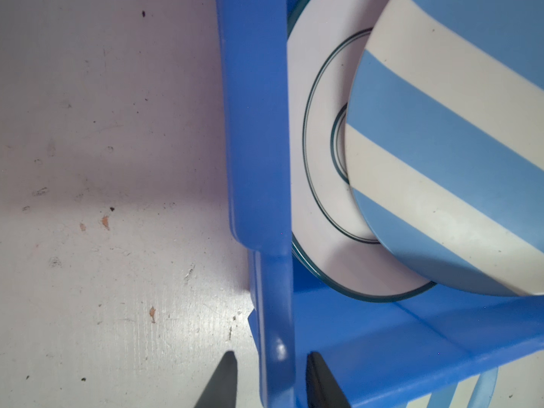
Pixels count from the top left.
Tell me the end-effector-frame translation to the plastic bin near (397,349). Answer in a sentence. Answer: Using the gripper's own axes, the move from the fingertips to the plastic bin near (397,349) is 6.8 cm to the right, 2.9 cm down and 3.1 cm forward.
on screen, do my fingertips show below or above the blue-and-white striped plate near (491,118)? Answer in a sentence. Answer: The fingertips appear below the blue-and-white striped plate near (491,118) in the picture.
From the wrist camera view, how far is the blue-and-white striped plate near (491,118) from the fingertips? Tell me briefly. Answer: Around 17.0 cm, I'd say.
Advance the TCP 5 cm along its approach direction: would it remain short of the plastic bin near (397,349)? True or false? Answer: false
